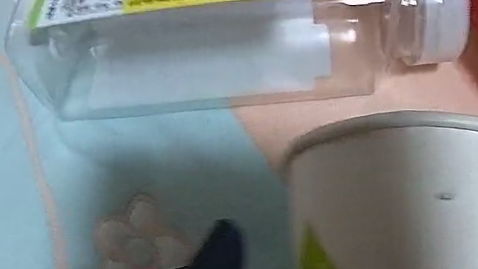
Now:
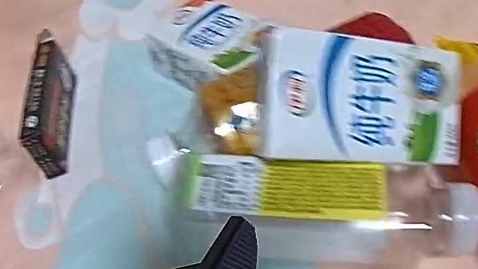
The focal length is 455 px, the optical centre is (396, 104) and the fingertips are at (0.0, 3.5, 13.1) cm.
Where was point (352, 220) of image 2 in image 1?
[263, 1]
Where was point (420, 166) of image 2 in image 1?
out of view
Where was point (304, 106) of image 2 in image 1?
out of view
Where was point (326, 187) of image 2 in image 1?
out of view
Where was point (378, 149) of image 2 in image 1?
out of view
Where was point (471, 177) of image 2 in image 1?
out of view
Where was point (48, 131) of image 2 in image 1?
out of view
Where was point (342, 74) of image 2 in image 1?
out of view
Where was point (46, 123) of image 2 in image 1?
out of view
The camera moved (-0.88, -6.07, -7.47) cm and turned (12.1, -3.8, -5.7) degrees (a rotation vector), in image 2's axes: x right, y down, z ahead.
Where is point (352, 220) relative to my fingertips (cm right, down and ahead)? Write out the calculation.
In image 1: (263, 1)
Lens distortion: small
Without the rotation = (263, 1) rotated by (-12.1, 3.8, 5.7) degrees = (304, 89)
Parallax in y = 89 − 220 = -131 px
Pixels from centre = 89 − 104 = -15 px
Depth = (focal length × move down − pixels from centre × move ahead) ÷ parallax = (455 × (-6.07) − (-15) × (-7.47)) ÷ (-131) = (-2761.85 − 112.05) ÷ (-131) = -2873.9 ÷ (-131) = 21.9 cm
Right of the camera = (x − centre x) × depth ÷ focal length = (352 − 396) × 21.9 ÷ 455 = -2.1 cm
Down from the camera = (y − centre y) × depth ÷ focal length = (220 − 104) × 21.9 ÷ 455 = 5.6 cm
From the fingertips = (right, down, depth) − fingertips = (-2.1, 5.6, 21.9) − (0.0, 3.5, 13.1) = (-2.1, 2.1, 8.8) cm
Between the fingers? no
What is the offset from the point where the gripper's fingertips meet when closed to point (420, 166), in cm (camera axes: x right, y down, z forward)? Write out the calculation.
In image 1: out of view, so can't triangulate
Depth by eye ≈ 24.4 cm
Right of the camera = (x − centre x) × depth ÷ focal length = (420 − 396) × 24.4 ÷ 455 = 1.3 cm
Down from the camera = (y − centre y) × depth ÷ focal length = (166 − 104) × 24.4 ÷ 455 = 3.3 cm
From the fingertips = (right, down, depth) − fingertips = (1.3, 3.3, 24.4) − (0.0, 3.5, 13.1) = (1.3, -0.2, 11.3) cm
Between the fingers? no
